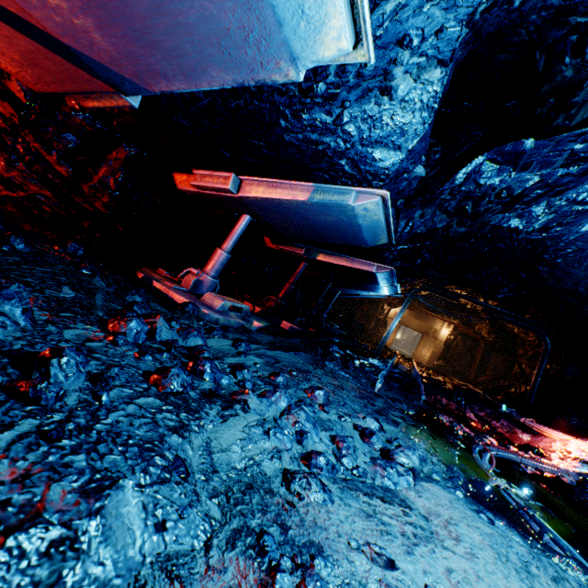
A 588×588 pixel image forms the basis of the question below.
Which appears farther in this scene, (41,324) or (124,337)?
(124,337)

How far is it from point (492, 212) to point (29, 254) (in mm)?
5743

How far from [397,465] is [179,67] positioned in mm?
3145

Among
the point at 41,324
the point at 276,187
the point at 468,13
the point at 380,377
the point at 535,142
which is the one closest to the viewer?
the point at 41,324

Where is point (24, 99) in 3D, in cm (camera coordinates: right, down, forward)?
(-339, -244, 369)

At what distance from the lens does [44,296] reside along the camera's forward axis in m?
1.87

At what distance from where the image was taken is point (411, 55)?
2004 mm

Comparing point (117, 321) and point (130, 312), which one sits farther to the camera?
point (130, 312)

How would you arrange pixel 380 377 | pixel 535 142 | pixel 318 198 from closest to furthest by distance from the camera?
pixel 318 198, pixel 535 142, pixel 380 377

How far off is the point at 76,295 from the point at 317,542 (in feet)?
7.35

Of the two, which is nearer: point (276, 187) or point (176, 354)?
point (176, 354)

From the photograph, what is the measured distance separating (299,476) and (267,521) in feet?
1.22

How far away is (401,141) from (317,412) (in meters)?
2.63

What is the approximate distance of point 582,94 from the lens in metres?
3.50

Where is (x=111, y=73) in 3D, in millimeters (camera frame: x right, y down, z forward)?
(-1289, -1562, 2078)

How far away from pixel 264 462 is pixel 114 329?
129cm

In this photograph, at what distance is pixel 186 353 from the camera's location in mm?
2523

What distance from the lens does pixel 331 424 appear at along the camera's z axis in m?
2.54

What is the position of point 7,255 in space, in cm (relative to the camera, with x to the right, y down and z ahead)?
(-214, -28, 219)

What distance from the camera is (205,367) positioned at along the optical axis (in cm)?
212

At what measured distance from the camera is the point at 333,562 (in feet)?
3.50

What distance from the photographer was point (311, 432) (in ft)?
6.90

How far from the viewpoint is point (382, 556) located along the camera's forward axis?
117 centimetres
